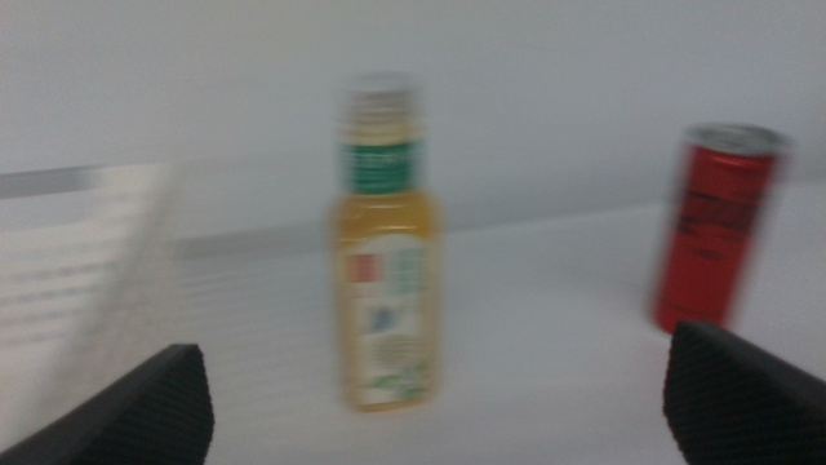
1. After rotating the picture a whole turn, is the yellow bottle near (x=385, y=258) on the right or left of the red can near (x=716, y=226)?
Left
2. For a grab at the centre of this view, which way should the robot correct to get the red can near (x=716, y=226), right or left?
Right
